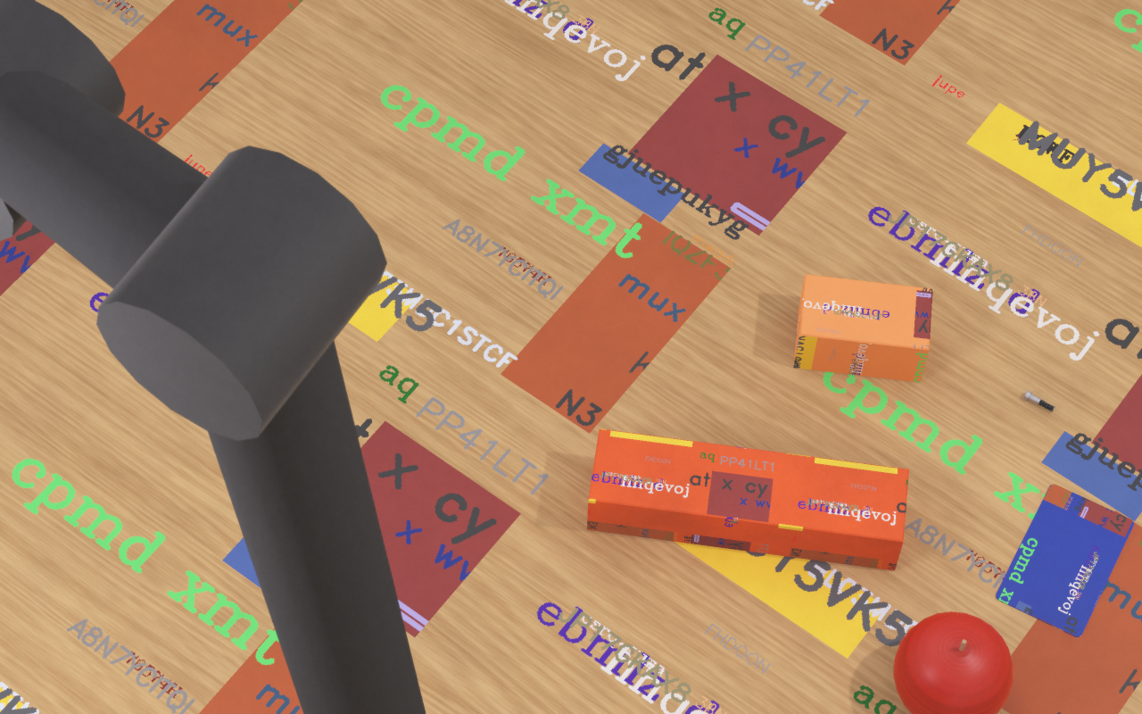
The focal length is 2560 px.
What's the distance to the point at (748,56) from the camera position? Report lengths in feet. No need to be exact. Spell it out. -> six feet
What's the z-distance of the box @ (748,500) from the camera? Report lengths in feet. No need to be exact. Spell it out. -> five feet
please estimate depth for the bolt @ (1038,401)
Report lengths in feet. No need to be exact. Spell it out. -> five feet
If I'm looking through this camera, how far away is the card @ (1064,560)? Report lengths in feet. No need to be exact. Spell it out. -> five feet
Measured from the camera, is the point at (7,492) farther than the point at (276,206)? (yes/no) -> yes
